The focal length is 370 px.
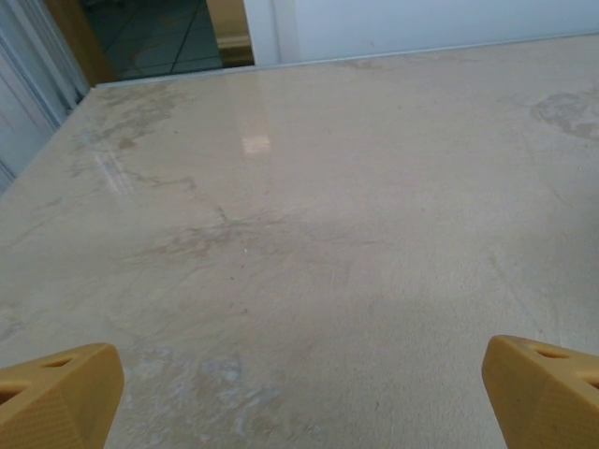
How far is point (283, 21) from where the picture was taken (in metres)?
0.48

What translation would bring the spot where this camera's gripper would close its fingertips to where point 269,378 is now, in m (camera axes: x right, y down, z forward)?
(-0.014, 0.041, 0.081)

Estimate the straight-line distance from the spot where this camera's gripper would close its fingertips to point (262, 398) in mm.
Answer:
90

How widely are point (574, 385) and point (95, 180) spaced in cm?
33.2

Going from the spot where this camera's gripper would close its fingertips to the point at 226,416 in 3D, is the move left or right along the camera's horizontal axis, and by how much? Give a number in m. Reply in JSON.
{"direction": "left", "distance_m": 0.032}

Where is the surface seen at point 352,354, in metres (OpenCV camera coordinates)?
(0.028, 0.065, 0.178)

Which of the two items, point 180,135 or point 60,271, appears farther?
point 180,135

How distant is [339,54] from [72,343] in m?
0.48

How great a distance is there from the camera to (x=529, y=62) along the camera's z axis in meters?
0.36

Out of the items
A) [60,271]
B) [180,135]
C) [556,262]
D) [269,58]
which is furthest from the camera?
[269,58]

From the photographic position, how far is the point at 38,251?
254 millimetres

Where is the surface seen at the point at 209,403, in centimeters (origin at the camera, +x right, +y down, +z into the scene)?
(-4.0, 8.5, 16.9)

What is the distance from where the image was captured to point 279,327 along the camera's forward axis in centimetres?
19.3

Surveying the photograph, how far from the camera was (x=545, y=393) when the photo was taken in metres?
0.07

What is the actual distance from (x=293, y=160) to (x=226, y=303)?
135 millimetres

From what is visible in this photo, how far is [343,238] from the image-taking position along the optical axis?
23.0cm

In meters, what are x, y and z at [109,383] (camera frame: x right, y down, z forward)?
(-0.046, 0.040, 0.090)

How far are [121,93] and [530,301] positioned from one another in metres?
0.45

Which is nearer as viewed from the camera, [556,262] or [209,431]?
[209,431]

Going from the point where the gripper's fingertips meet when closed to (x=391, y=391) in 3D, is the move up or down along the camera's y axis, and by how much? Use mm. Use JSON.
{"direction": "down", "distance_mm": 42}

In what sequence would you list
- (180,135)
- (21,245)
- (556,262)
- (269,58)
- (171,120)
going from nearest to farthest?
(556,262), (21,245), (180,135), (171,120), (269,58)

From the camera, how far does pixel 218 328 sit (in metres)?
0.20

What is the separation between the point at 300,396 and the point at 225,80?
0.35 metres

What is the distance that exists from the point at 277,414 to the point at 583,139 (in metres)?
0.29

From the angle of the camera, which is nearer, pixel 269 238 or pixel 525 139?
pixel 269 238

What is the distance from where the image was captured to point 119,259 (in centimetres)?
24.0

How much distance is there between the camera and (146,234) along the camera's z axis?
0.831 feet
